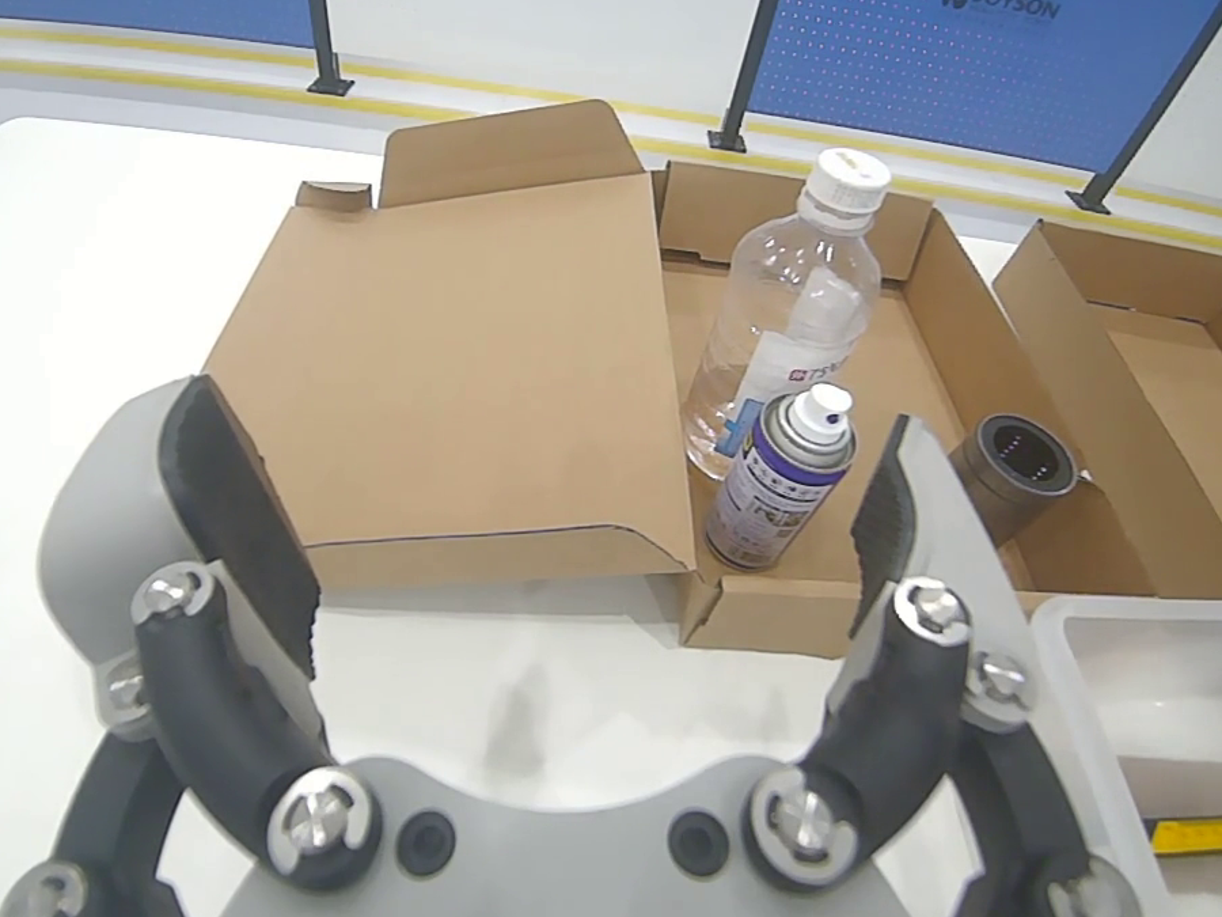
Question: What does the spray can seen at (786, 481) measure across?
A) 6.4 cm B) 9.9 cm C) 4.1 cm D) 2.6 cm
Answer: C) 4.1 cm

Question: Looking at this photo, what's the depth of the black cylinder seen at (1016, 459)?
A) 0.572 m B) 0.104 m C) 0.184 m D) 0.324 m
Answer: D) 0.324 m

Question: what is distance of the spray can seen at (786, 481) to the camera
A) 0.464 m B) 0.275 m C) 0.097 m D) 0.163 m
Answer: B) 0.275 m

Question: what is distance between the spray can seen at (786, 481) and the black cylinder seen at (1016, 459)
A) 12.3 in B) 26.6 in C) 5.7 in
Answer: C) 5.7 in

